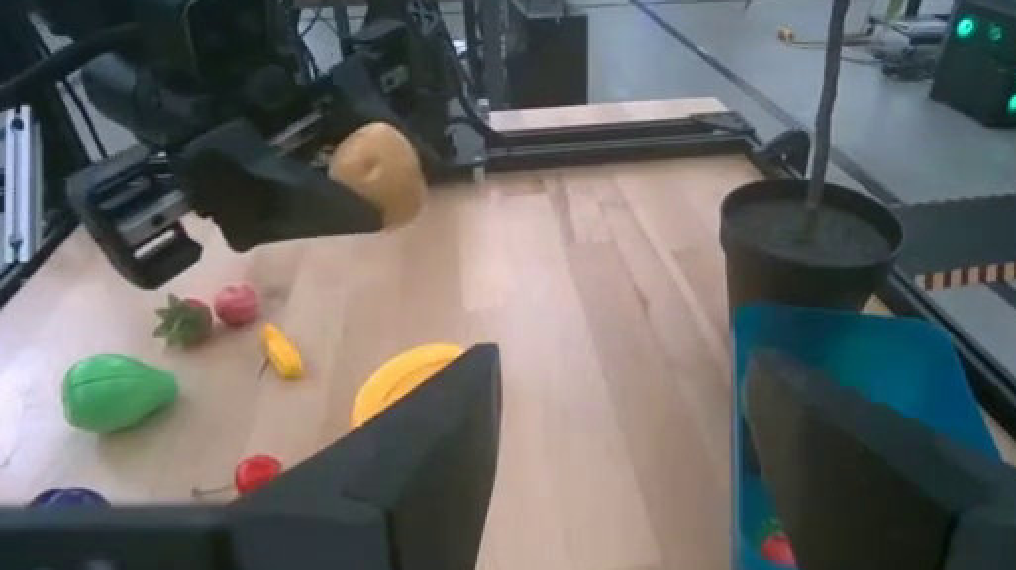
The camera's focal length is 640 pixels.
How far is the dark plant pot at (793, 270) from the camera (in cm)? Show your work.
Real size ~ 11.7 cm
Edges: (723, 248), (902, 242)
Size in the image = sqrt((902 - 723)**2 + (248 - 242)**2) = 179 px
Depth = focal length * real size / size in the image = 640 * 11.7 / 179 = 41.8 cm
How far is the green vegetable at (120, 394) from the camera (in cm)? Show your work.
Real size ~ 4.7 cm
Edges: (120, 355), (120, 430)
Size in the image = 430 - 355 = 75 px
Depth = focal length * real size / size in the image = 640 * 4.7 / 75 = 40.1 cm
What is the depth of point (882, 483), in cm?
7.1
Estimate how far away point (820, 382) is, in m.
0.089
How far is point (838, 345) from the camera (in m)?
0.417
